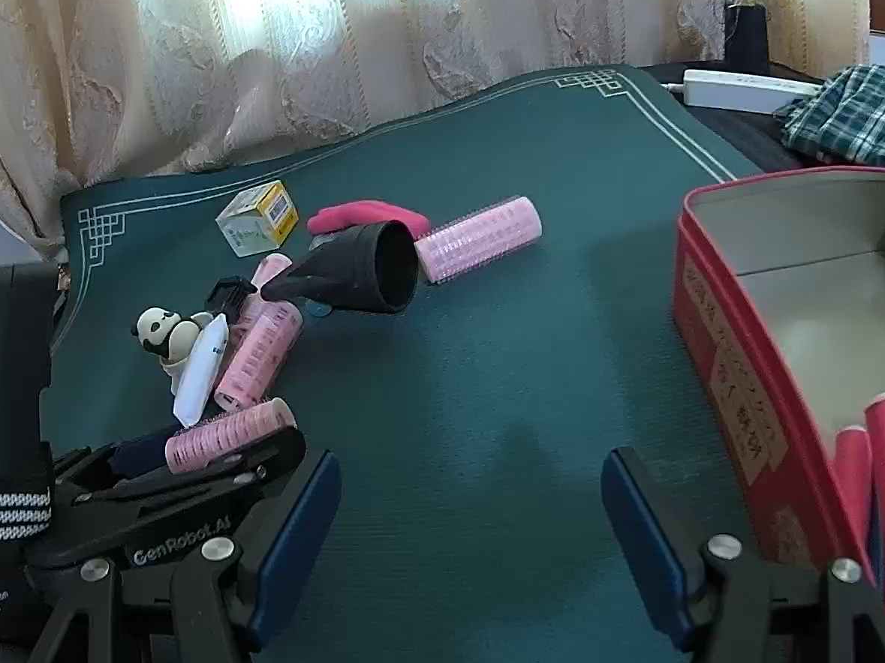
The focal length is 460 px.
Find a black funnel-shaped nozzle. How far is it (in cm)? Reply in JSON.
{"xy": [368, 268], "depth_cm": 22.9}
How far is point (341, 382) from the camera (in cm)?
23.4
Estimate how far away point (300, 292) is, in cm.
24.7
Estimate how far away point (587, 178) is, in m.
0.313
